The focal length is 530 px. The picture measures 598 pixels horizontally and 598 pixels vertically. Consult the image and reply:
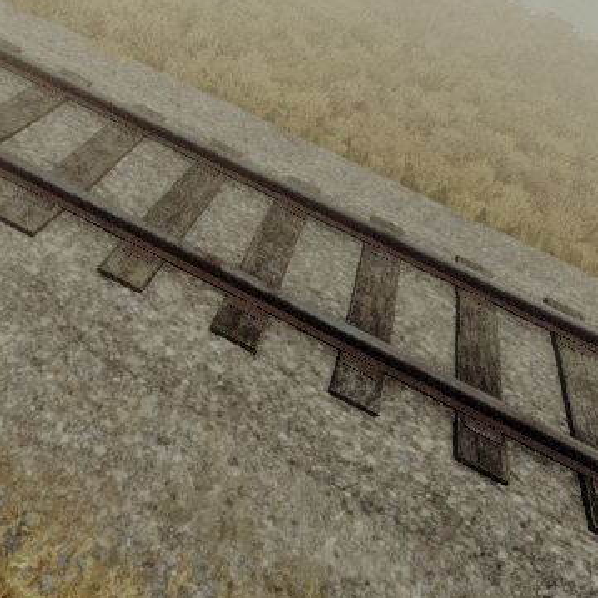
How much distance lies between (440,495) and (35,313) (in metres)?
3.09

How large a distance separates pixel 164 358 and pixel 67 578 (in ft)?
4.56

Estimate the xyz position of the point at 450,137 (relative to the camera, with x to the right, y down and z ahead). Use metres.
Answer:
(2.62, -2.91, 9.62)

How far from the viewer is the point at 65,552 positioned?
3097mm

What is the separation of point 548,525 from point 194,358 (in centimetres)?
267

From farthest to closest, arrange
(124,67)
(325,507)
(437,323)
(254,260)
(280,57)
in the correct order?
(280,57), (124,67), (437,323), (254,260), (325,507)

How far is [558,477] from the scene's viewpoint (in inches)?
183

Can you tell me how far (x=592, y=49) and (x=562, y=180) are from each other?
12.2 m

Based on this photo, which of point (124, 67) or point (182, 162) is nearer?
point (182, 162)

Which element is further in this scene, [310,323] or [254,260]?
[254,260]

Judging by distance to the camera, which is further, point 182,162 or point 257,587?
point 182,162

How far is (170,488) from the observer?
135 inches

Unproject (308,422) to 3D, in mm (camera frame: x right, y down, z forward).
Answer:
(33, 831, 4024)

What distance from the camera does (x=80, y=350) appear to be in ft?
12.2

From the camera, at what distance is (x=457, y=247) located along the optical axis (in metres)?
6.39

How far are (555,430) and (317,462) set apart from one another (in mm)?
1902

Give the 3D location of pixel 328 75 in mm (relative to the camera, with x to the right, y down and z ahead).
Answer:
(514, -3888, 8942)

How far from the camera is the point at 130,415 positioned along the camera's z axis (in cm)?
360

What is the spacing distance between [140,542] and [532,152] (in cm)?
964

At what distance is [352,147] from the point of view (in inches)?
324

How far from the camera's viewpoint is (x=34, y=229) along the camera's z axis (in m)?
3.96

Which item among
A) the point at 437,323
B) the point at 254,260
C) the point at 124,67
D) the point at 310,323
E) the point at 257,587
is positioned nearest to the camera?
the point at 257,587

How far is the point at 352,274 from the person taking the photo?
5279mm
